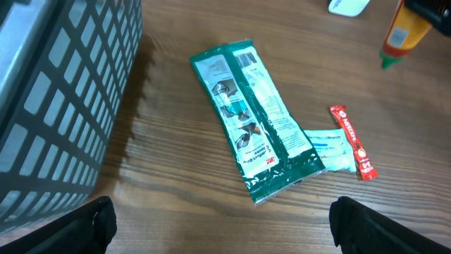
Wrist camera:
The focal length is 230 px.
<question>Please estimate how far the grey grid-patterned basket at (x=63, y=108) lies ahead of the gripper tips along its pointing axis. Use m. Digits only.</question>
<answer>0.112</answer>
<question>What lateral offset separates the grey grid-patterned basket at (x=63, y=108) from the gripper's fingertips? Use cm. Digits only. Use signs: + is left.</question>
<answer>14.0</answer>
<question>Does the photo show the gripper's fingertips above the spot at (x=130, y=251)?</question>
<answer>yes</answer>
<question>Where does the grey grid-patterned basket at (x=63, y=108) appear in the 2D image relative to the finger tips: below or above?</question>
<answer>above</answer>
